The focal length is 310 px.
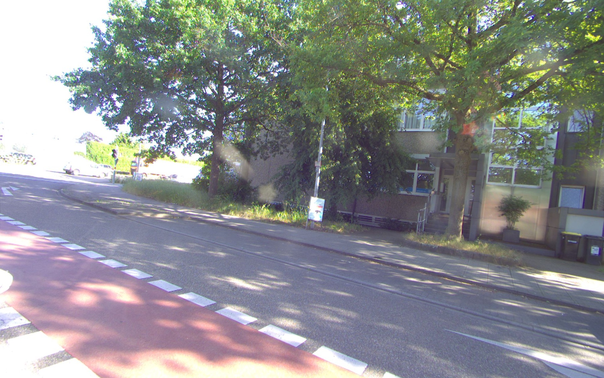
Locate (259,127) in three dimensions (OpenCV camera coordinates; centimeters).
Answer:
(-294, -450, 2066)

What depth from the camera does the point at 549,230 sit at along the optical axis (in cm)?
1457

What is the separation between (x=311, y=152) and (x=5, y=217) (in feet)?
34.6

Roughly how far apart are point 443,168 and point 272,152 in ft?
37.2

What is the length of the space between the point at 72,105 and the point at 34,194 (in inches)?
182

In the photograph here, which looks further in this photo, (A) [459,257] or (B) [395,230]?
(B) [395,230]

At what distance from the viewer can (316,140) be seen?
13.7m

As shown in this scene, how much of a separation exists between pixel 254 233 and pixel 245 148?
1278cm

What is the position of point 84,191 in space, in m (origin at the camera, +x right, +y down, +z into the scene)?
(-12.61, -0.35, 17.92)

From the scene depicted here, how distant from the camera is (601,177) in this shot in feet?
47.6

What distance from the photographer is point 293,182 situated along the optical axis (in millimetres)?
14963

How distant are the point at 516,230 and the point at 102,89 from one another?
62.0 ft

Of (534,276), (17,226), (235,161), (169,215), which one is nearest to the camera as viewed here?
(17,226)

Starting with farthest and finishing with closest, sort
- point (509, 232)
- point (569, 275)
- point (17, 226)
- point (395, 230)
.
point (395, 230), point (509, 232), point (569, 275), point (17, 226)

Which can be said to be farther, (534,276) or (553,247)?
(553,247)

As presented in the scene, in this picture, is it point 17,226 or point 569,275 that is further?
point 569,275

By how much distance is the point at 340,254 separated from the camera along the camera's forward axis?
342 inches

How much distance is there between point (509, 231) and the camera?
14.3 m

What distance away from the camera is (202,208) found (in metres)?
15.0

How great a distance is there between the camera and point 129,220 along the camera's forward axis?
10562 mm

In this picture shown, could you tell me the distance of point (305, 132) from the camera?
13.4 meters

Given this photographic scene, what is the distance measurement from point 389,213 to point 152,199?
14.0 metres

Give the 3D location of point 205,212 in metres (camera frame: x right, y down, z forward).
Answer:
(-4.40, 0.65, 14.03)
